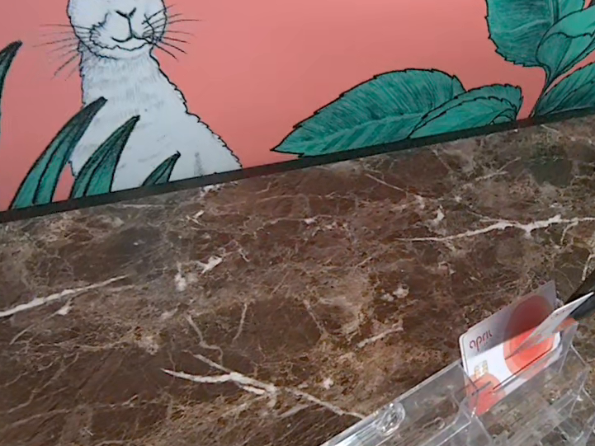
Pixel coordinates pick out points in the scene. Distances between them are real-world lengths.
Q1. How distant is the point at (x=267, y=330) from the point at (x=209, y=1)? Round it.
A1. around 0.25 metres

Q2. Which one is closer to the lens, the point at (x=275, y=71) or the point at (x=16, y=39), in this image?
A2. the point at (x=16, y=39)

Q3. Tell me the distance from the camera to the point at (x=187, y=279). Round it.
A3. around 0.49 metres

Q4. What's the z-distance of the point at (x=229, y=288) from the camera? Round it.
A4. around 0.48 metres

